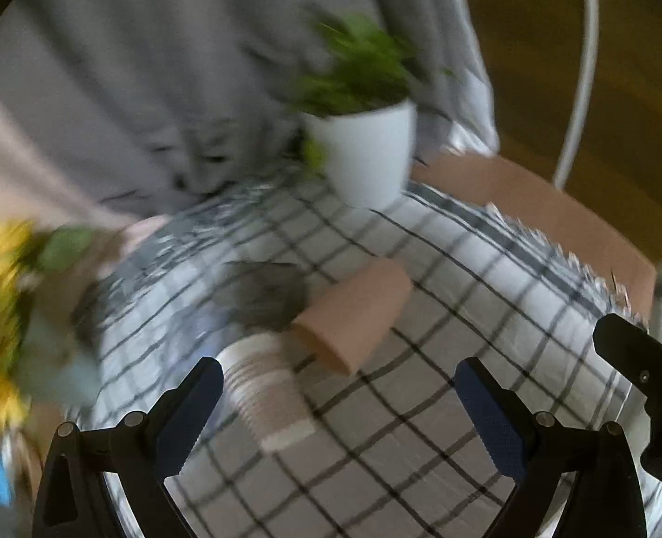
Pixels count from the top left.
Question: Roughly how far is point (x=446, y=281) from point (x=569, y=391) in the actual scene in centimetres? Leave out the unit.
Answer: 19.2

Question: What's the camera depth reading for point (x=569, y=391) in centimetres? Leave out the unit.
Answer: 19.5

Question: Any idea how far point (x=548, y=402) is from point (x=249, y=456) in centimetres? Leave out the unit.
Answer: 30.0

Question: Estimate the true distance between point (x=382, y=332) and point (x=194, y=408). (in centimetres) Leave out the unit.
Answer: 19.3

